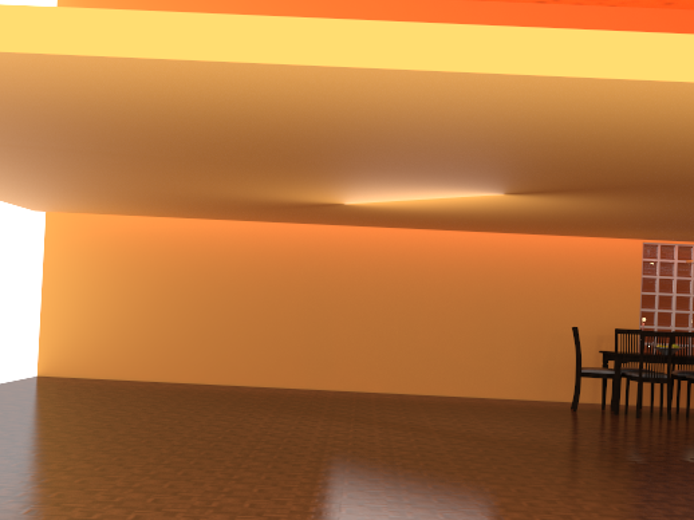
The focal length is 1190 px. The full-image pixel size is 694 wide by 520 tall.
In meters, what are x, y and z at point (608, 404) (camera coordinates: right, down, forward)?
(2.75, 1.51, 12.45)

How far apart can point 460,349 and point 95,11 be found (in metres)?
8.75

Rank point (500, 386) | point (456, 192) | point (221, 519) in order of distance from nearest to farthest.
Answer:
point (221, 519) < point (456, 192) < point (500, 386)

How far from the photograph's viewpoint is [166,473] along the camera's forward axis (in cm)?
594

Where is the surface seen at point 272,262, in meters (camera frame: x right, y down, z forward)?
(-0.79, 0.02, 12.56)

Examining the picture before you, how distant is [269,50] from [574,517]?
248cm

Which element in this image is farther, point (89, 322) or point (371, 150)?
point (89, 322)

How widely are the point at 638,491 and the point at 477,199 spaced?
308 centimetres

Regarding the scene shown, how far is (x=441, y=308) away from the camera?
12.5 metres

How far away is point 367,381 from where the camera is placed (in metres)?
12.5

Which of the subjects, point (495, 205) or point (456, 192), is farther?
point (495, 205)

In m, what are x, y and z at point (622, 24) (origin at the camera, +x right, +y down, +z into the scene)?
(2.91, -2.48, 12.61)

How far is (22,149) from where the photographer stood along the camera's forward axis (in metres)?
7.00

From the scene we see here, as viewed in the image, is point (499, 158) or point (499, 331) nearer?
point (499, 158)

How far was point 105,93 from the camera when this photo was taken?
4930 mm

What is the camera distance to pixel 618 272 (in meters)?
12.5

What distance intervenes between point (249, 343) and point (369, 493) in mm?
7018

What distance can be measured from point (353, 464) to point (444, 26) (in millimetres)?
3173

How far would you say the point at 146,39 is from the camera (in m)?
4.18

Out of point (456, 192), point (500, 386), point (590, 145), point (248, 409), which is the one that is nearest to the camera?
point (590, 145)

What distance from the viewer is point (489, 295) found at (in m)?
12.5

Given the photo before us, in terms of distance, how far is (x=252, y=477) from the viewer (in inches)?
234

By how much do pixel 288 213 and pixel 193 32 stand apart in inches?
266
